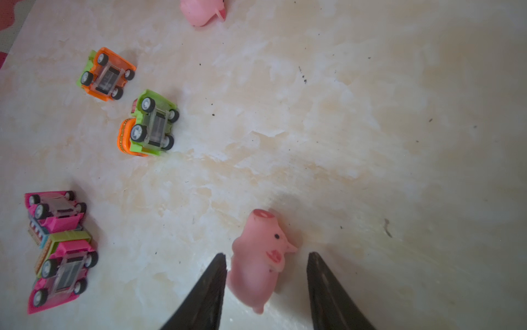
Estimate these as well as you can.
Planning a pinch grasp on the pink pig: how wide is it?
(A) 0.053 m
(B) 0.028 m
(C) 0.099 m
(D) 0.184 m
(B)
